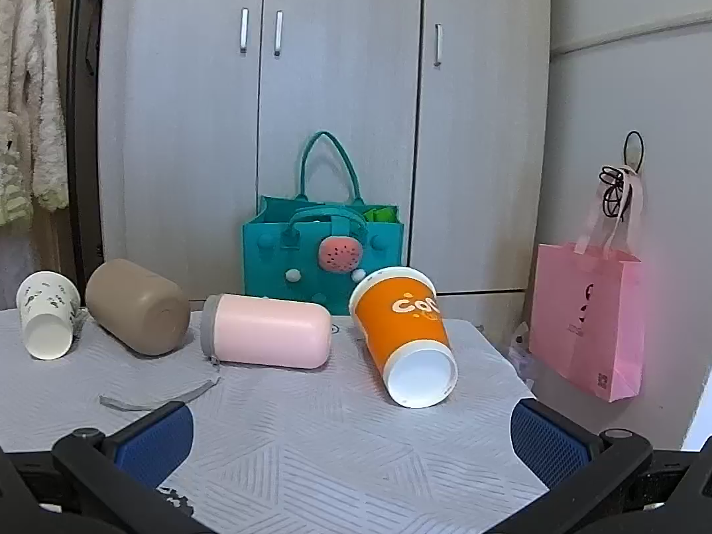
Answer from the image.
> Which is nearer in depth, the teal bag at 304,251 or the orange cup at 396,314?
The orange cup
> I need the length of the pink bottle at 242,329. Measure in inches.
Approximately 4.6 inches
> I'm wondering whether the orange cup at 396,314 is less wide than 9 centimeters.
Yes
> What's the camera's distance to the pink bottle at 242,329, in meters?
Approximately 0.424 meters
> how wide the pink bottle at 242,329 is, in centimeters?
Approximately 5.9 centimeters
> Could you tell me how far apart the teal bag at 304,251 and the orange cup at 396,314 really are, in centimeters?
Approximately 48.6 centimeters
